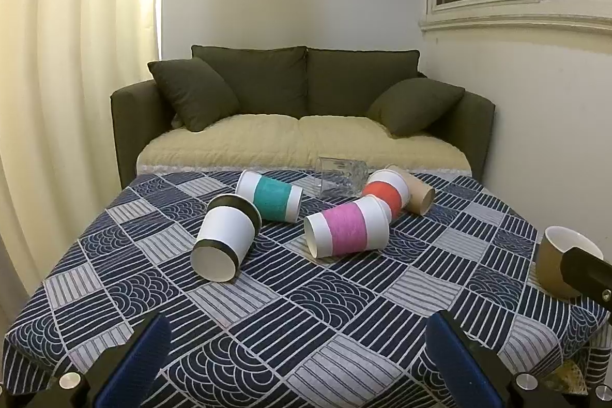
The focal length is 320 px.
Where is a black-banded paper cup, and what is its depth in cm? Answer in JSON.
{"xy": [231, 226], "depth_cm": 36.0}
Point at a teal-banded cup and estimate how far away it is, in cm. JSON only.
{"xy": [277, 200], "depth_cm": 45.2}
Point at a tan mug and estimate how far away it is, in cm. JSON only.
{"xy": [547, 272], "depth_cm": 32.3}
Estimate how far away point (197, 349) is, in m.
0.265
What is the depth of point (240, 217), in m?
0.374
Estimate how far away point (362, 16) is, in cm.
135.8
